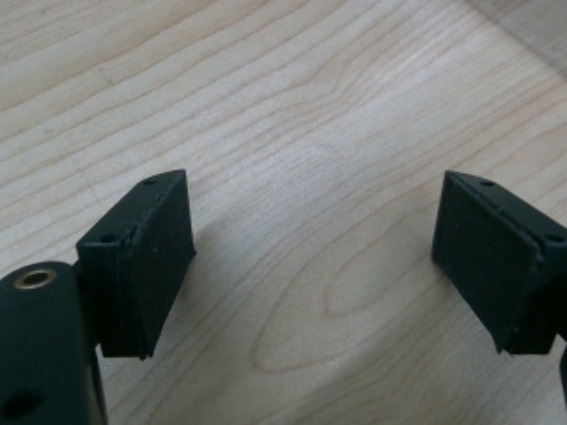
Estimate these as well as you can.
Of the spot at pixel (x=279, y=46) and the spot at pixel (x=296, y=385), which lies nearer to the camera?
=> The spot at pixel (x=296, y=385), I think.
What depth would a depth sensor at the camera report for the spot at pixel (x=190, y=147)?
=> The camera is 120 mm from the spot at pixel (x=190, y=147).
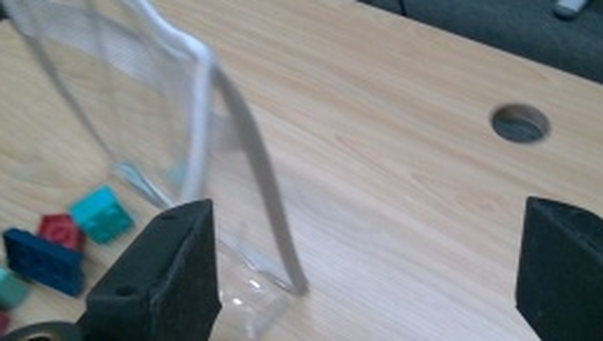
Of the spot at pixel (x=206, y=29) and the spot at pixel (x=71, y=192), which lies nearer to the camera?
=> The spot at pixel (x=71, y=192), I think.
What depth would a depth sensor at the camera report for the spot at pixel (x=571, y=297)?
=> The camera is 79 mm from the spot at pixel (x=571, y=297).
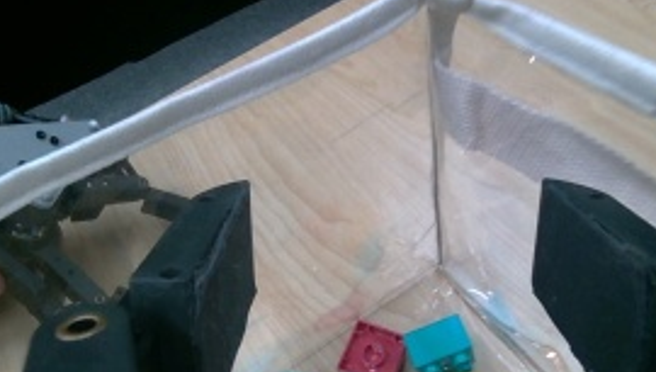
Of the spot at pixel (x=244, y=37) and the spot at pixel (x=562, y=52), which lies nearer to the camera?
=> The spot at pixel (x=562, y=52), I think.
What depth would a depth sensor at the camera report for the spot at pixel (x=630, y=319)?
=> The camera is 72 mm from the spot at pixel (x=630, y=319).
